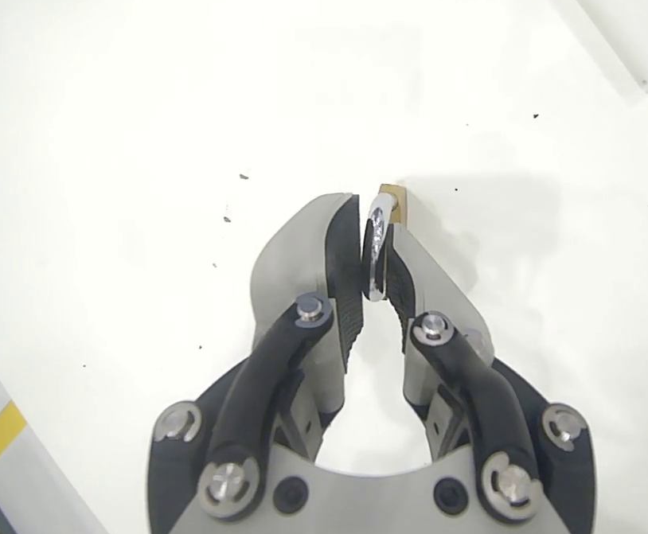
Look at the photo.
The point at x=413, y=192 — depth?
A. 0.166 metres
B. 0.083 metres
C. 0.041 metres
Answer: A.
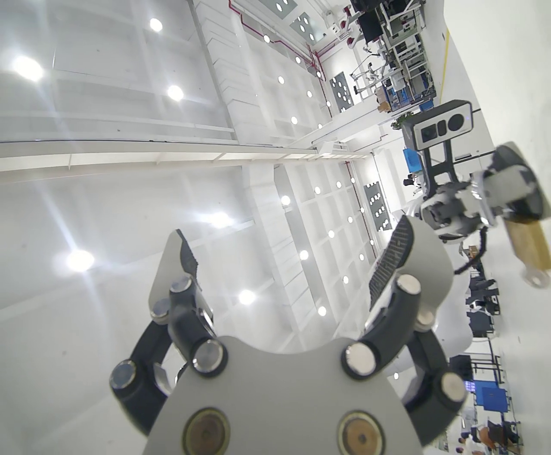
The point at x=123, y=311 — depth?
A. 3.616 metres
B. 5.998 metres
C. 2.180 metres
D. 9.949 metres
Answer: A.
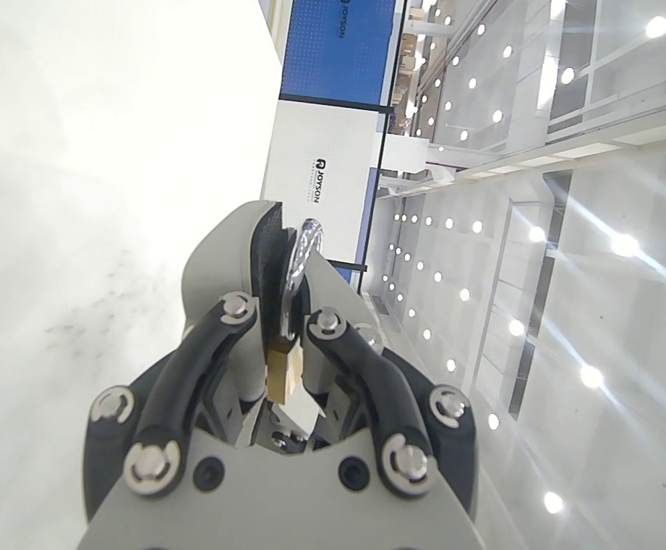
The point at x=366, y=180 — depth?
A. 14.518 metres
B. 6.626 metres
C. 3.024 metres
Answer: C.
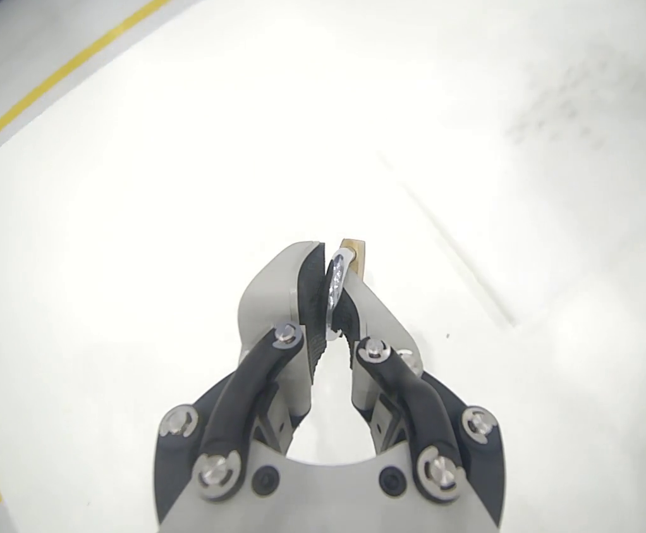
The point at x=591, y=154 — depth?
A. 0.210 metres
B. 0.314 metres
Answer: A.
